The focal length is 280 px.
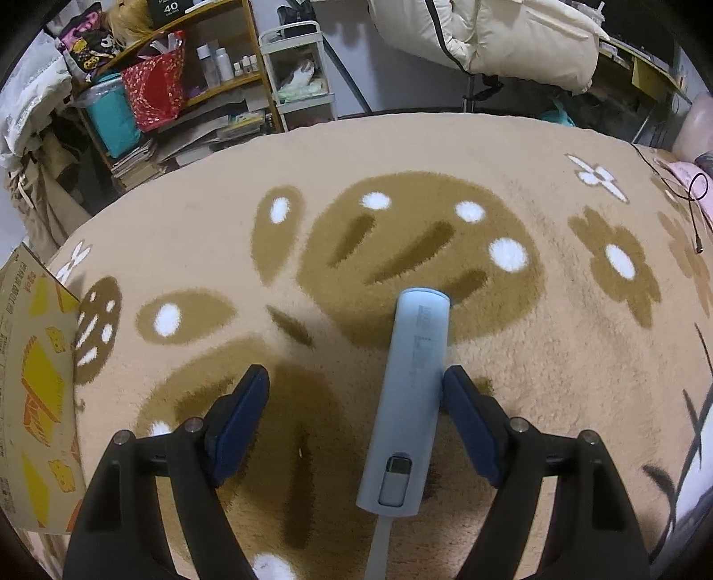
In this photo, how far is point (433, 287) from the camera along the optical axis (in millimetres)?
160

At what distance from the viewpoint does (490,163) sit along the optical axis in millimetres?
224

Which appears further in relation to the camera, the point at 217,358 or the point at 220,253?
the point at 220,253

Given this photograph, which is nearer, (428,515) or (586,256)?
(428,515)

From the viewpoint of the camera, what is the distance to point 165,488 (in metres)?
0.106

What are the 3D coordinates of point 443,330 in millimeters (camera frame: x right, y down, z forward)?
(41, 16, 123)

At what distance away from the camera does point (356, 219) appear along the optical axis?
0.635 feet

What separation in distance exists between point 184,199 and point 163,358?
0.185m

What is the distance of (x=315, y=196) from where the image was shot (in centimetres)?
21.4

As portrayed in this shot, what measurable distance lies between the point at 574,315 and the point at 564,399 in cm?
5.6

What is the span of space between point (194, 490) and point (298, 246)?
0.164 metres

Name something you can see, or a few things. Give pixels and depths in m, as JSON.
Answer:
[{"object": "patterned rug", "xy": [557, 379], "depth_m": 0.120}]

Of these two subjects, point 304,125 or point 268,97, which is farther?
point 304,125

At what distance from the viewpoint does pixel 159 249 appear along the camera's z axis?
0.682 feet

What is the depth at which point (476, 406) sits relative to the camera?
8.2 cm

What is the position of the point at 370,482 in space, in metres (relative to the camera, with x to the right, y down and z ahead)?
(0.006, 0.076, 0.095)

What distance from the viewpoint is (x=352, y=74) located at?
35.03 inches

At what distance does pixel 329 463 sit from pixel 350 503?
24 mm
